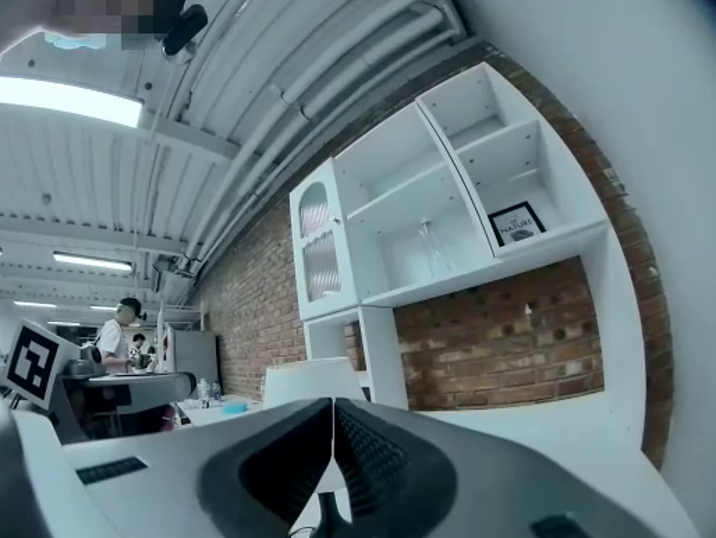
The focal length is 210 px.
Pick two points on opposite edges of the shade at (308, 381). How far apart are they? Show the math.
Actual span ≈ 14.3 cm
Opposite edges: (265, 385), (357, 377)
Apparent span = √((357 - 265)² + (385 - 377)²) = 92 px
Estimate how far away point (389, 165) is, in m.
0.848
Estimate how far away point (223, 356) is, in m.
2.289
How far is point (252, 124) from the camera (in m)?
1.374
